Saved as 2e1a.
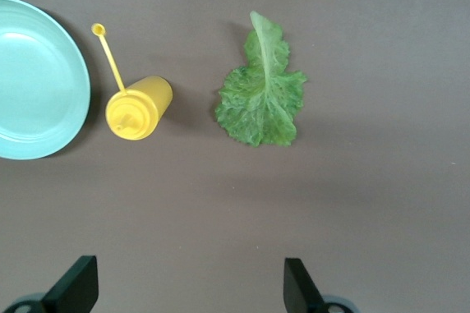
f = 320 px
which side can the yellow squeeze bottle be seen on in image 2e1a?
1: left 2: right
1
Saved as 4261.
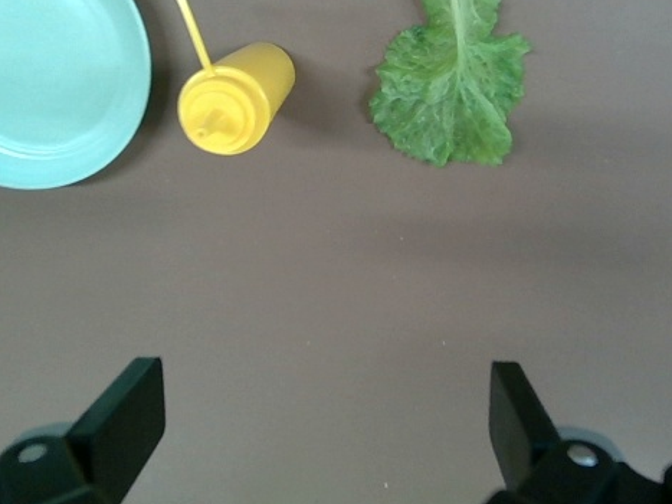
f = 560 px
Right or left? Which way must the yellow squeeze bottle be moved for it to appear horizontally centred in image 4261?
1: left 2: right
2
